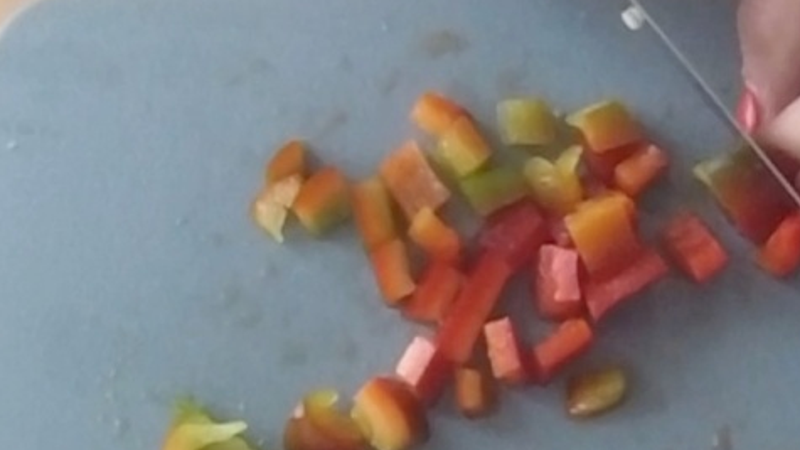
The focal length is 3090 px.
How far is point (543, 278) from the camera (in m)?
0.734
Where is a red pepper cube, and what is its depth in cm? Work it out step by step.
Location: (472, 309)
Opposite edges: (447, 358), (499, 257)
Size in pixels = sqrt((499 - 447)**2 + (358 - 257)**2) = 114 px
Real size ~ 2.7 cm
Distance = focal length * real size / size in pixels = 3090 * 2.7 / 114 = 73.2 cm
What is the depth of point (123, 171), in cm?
75.0
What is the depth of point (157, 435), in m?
0.731
